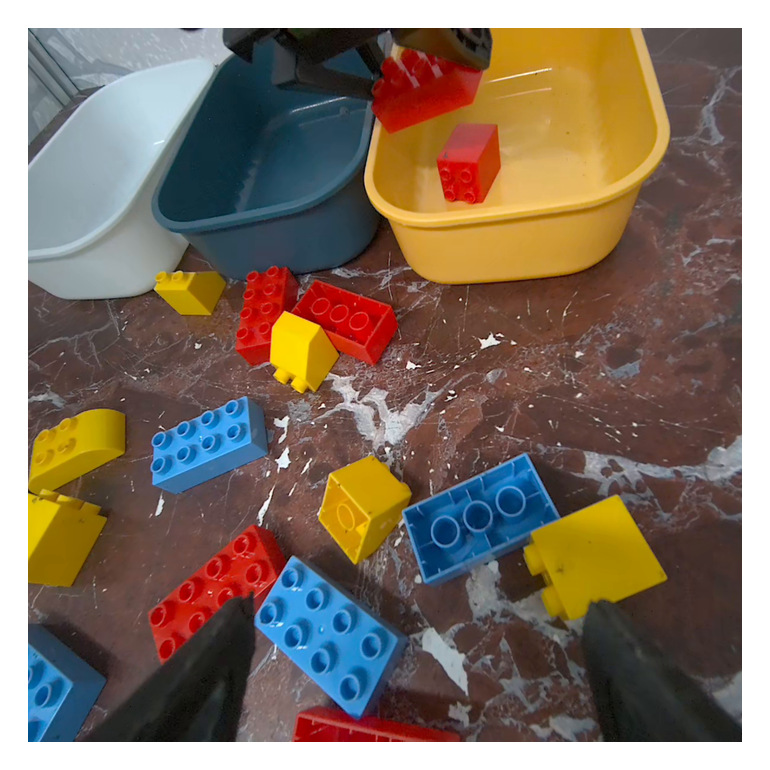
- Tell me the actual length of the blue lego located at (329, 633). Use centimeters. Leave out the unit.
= 6.5
